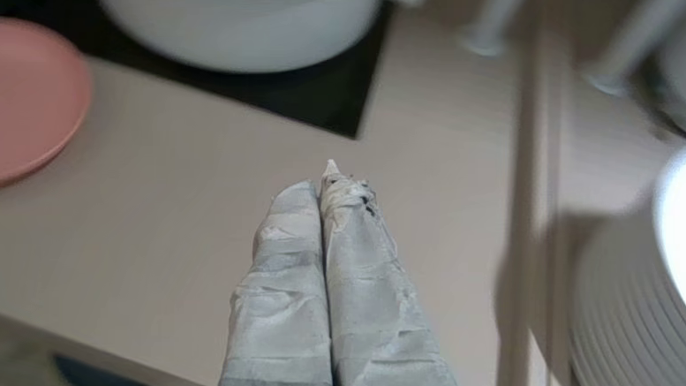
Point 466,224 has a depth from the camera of 19.6 in.
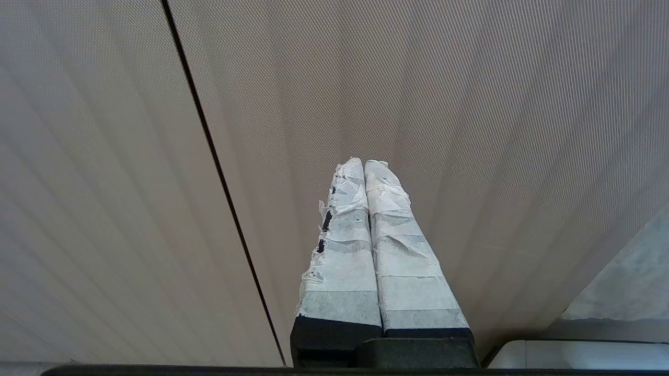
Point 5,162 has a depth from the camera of 10.9 in.
